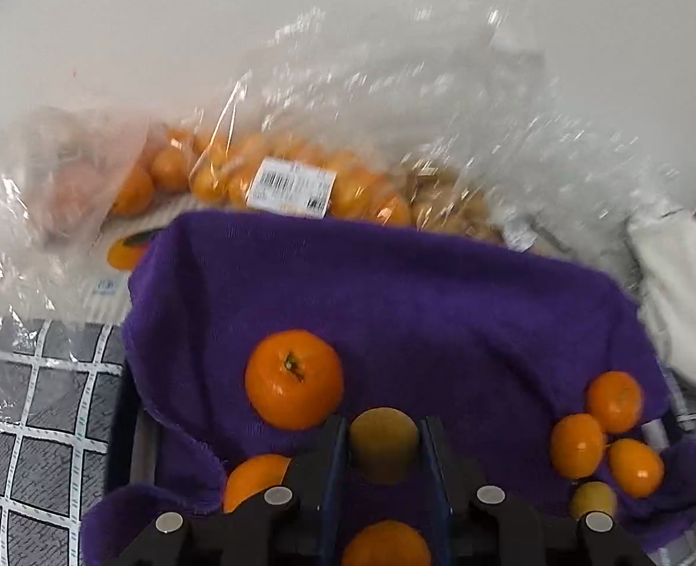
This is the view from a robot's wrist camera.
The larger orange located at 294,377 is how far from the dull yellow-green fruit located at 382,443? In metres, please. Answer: Roughly 0.046 m.
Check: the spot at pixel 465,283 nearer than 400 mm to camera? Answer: Yep.
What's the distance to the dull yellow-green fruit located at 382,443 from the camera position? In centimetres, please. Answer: Roughly 10.2 cm.
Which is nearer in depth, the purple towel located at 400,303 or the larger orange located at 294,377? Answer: The larger orange.
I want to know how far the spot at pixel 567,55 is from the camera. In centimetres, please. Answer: Roughly 26.2 cm.
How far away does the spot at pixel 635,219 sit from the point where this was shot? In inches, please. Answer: Roughly 13.3 in.
